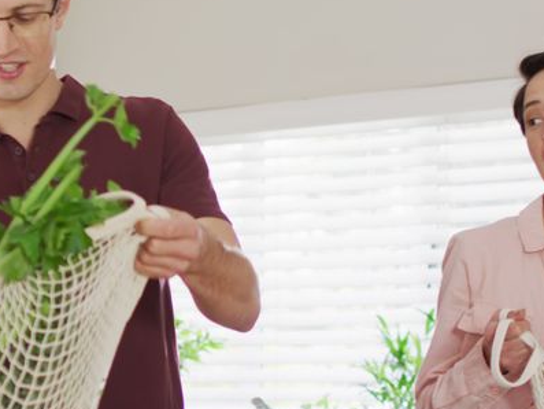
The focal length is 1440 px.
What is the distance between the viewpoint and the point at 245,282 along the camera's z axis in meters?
1.48

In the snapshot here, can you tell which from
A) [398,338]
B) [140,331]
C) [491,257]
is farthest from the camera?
[398,338]

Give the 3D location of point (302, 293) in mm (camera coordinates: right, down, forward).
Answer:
(97, 286, 4664)

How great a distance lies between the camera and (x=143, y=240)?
3.80ft

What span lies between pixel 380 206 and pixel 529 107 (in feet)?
7.49

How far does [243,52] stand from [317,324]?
0.92 metres

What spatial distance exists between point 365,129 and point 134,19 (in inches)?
36.5

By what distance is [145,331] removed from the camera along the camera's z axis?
1679 millimetres

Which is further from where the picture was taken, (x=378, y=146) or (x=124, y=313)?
(x=378, y=146)

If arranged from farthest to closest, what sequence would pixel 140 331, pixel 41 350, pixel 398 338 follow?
pixel 398 338
pixel 140 331
pixel 41 350

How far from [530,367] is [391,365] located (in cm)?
272

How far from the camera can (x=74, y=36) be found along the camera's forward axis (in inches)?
199

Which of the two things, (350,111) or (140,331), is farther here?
(350,111)

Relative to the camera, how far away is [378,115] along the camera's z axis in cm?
447

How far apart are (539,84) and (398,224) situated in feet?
7.42

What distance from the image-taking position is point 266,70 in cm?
469

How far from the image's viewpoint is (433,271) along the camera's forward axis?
4.48m

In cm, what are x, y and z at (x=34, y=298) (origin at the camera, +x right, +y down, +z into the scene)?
(-18, 7, 108)

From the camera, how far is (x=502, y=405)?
2052mm

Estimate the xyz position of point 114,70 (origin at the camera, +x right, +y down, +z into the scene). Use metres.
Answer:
(-0.54, -0.46, 4.96)

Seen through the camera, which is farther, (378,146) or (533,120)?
(378,146)

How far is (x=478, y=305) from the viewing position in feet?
6.99

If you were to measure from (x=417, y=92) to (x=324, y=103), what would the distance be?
308 millimetres
